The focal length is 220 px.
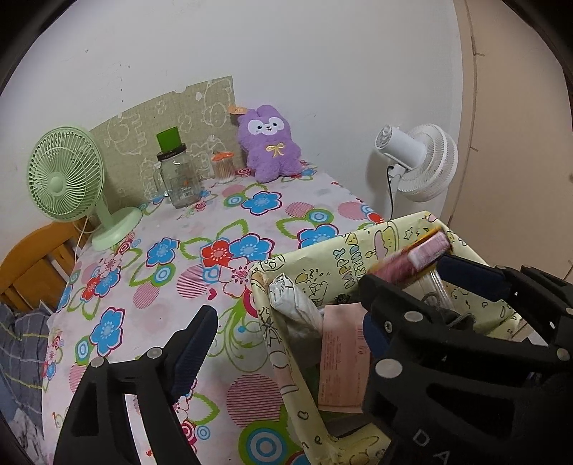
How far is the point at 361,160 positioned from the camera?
74.1 cm

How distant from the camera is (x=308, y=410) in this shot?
0.311ft

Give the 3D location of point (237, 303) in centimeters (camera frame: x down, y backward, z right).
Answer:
(6.7, -26.6, -6.5)

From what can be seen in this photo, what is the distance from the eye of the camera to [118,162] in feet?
1.469

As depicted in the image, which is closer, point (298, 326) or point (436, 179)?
point (298, 326)

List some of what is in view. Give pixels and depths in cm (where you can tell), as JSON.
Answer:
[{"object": "yellow cartoon-print storage box", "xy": [322, 268], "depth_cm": 19.0}, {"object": "purple plush bunny", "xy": [270, 143], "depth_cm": 47.9}, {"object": "white fan", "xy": [419, 161], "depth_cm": 57.6}, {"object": "green desk fan", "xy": [72, 179]}, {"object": "small toothpick jar", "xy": [224, 166], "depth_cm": 51.5}, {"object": "wooden chair", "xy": [32, 265]}]

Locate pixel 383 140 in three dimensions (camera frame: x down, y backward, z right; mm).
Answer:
(-340, -578, 293)

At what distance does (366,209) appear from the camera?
38.7 cm

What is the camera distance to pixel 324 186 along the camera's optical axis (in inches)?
18.40

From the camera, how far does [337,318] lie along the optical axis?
6.94 inches

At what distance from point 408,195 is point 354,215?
1.344 ft

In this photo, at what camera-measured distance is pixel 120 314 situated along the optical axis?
0.855ft

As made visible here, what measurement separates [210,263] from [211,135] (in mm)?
403

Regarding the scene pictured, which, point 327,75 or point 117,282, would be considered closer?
point 117,282

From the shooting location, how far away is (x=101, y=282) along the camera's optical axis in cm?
31.7

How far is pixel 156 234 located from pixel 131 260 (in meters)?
0.079

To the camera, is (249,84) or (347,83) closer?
(249,84)

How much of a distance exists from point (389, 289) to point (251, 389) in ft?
0.570
